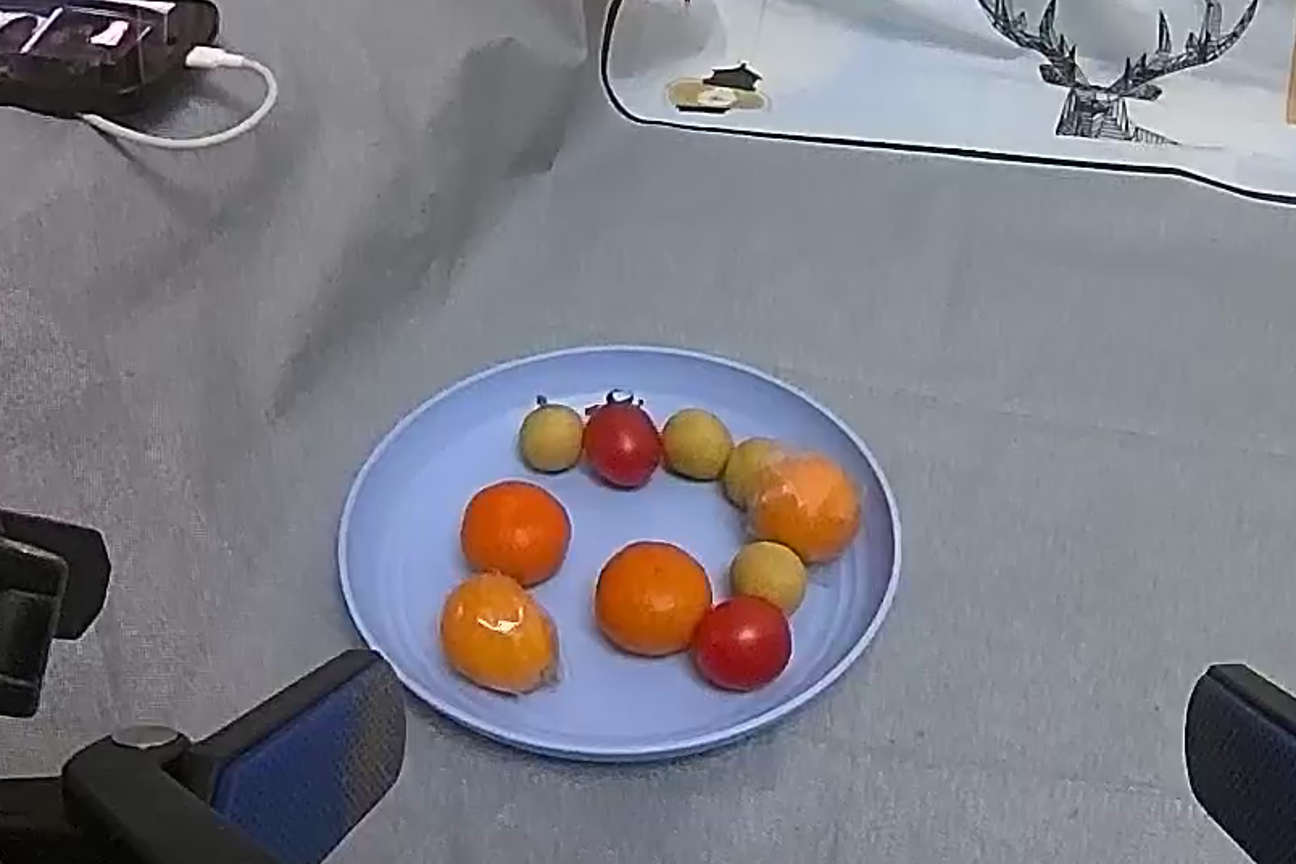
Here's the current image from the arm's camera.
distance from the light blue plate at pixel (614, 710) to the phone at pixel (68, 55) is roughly 31.4cm
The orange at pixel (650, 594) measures 3.8cm across.
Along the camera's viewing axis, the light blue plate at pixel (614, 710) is 37.8cm out.
